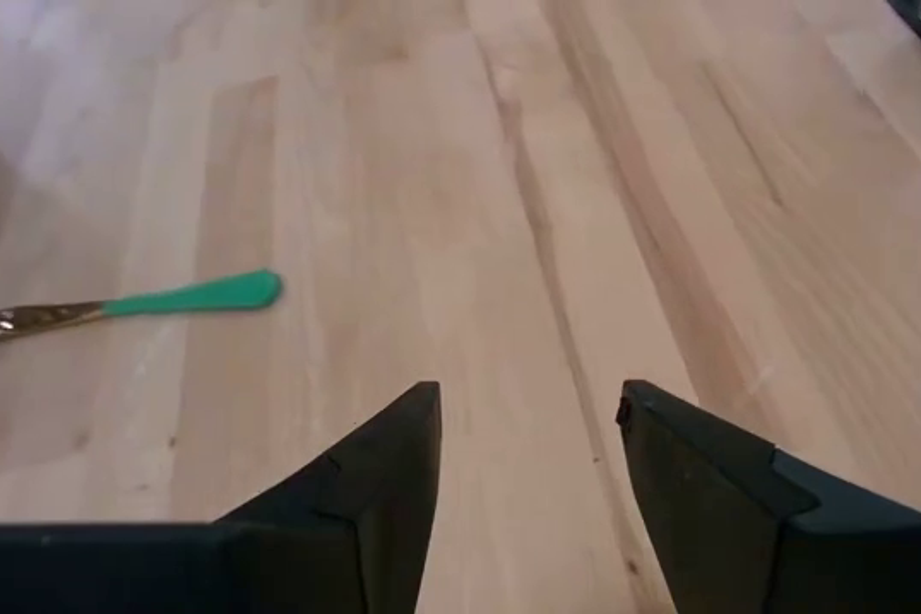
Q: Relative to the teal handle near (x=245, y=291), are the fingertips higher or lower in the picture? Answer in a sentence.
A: In the picture, the fingertips appear lower than the teal handle near (x=245, y=291).
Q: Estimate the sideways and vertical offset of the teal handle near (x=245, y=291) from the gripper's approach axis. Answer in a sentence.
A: Move the gripper 135 millimeters left and 32 millimeters down.
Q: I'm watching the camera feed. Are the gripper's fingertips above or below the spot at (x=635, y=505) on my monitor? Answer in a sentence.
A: The gripper's fingertips appear above the spot at (x=635, y=505) in the picture.
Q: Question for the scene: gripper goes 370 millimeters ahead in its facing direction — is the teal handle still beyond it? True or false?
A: False.
